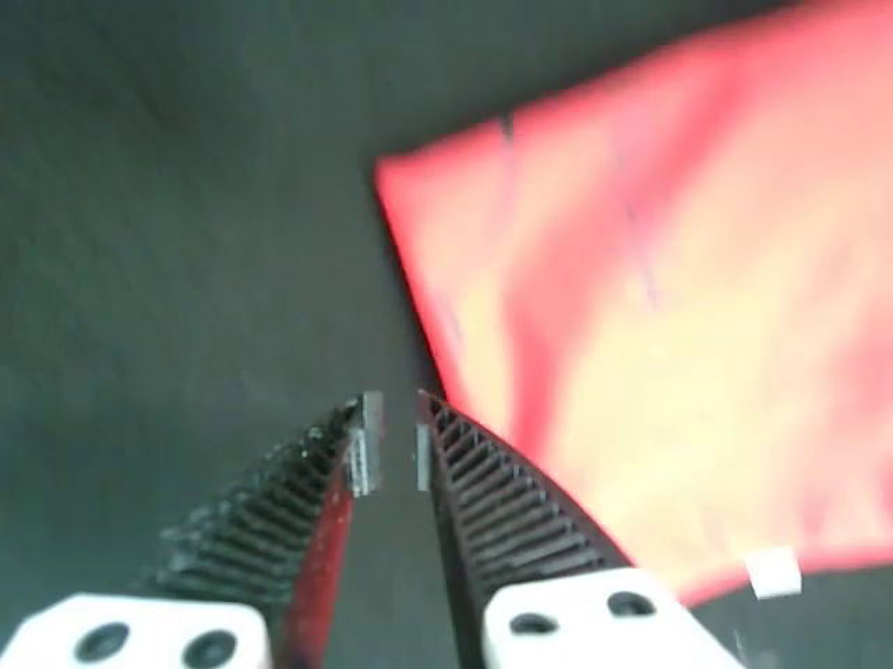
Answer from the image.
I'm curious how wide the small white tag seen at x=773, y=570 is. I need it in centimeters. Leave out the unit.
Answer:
1.7
